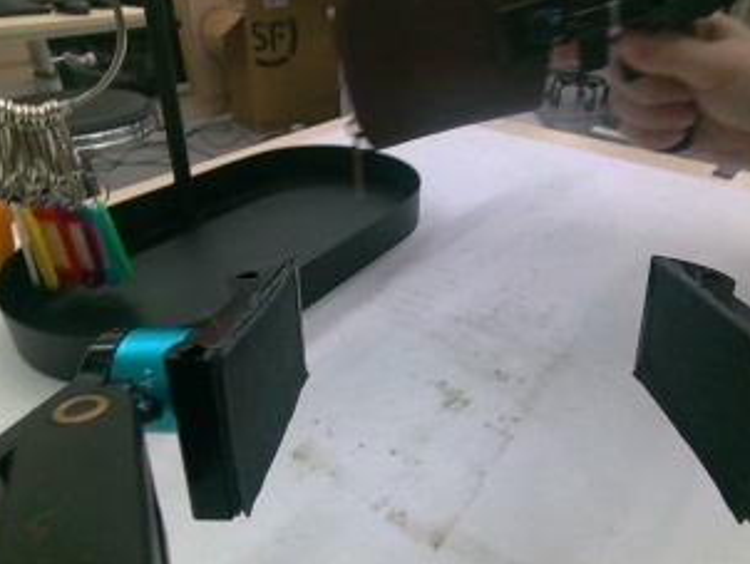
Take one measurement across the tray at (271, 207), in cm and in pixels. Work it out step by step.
Real span ≈ 28.3 cm
Edges: (7, 326), (417, 183)
Span in the image = √((417 − 7)² + (326 − 183)²) = 434 px
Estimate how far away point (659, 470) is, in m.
0.229
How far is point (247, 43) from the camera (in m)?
2.345
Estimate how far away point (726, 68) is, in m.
0.281
